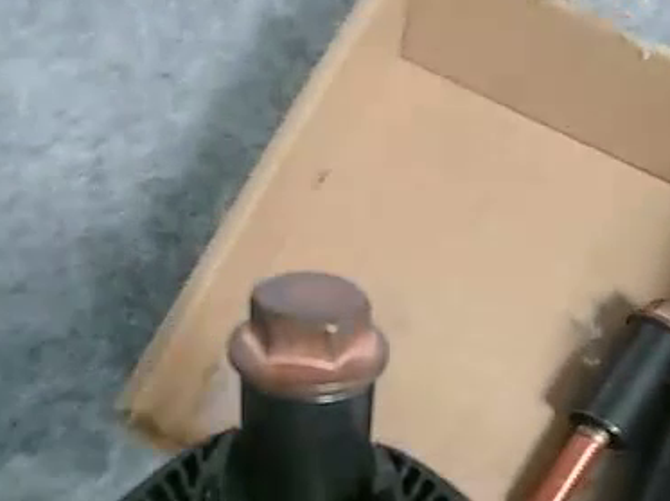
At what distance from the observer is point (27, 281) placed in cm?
24.0

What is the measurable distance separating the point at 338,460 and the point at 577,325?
0.512ft

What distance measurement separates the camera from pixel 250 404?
0.10 meters

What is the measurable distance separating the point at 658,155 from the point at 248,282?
0.448ft

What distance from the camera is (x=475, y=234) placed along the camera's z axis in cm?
25.4

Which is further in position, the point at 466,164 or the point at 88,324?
the point at 466,164

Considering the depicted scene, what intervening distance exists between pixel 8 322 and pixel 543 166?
0.17 m

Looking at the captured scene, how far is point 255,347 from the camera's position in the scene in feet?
0.34

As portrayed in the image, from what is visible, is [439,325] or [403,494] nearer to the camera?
[403,494]

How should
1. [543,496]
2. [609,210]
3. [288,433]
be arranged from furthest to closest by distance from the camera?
[609,210], [543,496], [288,433]

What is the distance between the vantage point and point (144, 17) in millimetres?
279

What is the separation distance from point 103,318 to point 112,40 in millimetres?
97

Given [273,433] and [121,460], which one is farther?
[121,460]

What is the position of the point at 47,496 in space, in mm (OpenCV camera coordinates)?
(-77, 66, 215)

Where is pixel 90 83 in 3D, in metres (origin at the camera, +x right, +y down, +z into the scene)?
(-0.079, -0.054, 0.268)

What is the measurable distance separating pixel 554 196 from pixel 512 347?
54 millimetres

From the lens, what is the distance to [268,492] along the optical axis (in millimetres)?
108

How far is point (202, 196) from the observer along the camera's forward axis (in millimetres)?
255

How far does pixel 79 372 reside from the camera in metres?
0.23

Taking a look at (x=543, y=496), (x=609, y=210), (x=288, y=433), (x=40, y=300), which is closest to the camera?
(x=288, y=433)

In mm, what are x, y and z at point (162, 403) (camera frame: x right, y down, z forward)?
(-41, 37, 192)

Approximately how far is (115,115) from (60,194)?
0.03 metres

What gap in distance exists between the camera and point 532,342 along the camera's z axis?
0.24m
